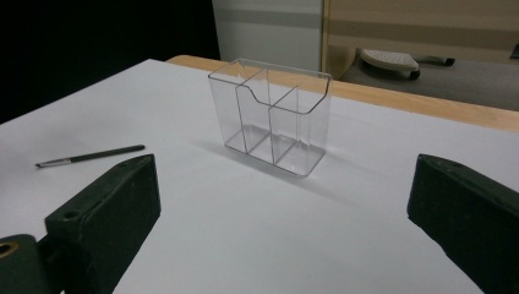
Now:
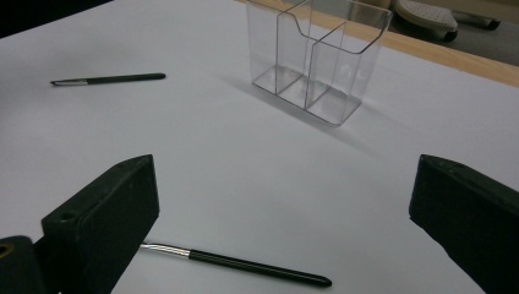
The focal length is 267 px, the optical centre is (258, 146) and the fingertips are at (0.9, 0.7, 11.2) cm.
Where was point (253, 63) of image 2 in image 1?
[223, 126]
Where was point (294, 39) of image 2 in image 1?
[253, 105]
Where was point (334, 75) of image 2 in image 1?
[297, 130]
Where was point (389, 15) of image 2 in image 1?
[330, 78]
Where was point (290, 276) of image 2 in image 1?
out of view
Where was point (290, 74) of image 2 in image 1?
[256, 133]
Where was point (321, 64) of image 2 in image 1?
[280, 123]
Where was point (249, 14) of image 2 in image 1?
[212, 87]
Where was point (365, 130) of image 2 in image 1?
[331, 177]
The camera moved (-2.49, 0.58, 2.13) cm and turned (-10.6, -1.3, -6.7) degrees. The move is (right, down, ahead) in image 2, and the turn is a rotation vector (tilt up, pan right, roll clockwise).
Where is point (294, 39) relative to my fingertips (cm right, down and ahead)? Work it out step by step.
In image 1: (253, 105)
Lens distortion: small
With the camera's turn undone = (253, 105) rotated by (10.6, 1.3, 6.7) degrees = (267, 52)
Parallax in x = 267 - 294 = -27 px
Pixels from centre = 267 - 258 = 9 px
Depth = (focal length * move right - pixels from centre * move ahead) / parallax = (267 * (-2.49) - 9 * 2.13) / (-27) = (-664.83 - 19.17) / (-27) = -684 / (-27) = 25.3 cm
Right of the camera = (x - centre x) * depth / focal length = (294 - 258) * 25.3 / 267 = 3.4 cm
Down from the camera = (y - centre y) * depth / focal length = (39 - 146) * 25.3 / 267 = -10.1 cm
From the fingertips = (right, down, depth) - fingertips = (3.4, -10.1, 25.3) - (0.9, 0.7, 11.2) = (2.5, -10.8, 14.1) cm
Between the fingers? no
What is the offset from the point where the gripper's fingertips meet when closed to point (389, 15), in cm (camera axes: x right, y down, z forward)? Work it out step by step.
In image 1: (330, 78)
Lens distortion: small
With the camera's turn undone = (330, 78) rotated by (10.6, 1.3, 6.7) degrees = (353, 32)
Parallax in x = 353 - 389 = -36 px
Pixels from centre = 353 - 258 = 95 px
Depth = (focal length * move right - pixels from centre * move ahead) / parallax = (267 * (-2.49) - 95 * 2.13) / (-36) = (-664.83 - 202.35) / (-36) = -867.18 / (-36) = 24.1 cm
Right of the camera ≈ 11.9 cm
Down from the camera ≈ -12.0 cm
From the fingertips = (right, down, depth) - fingertips = (11.9, -12.0, 24.1) - (0.9, 0.7, 11.2) = (11.0, -12.7, 12.9) cm
Between the fingers? no
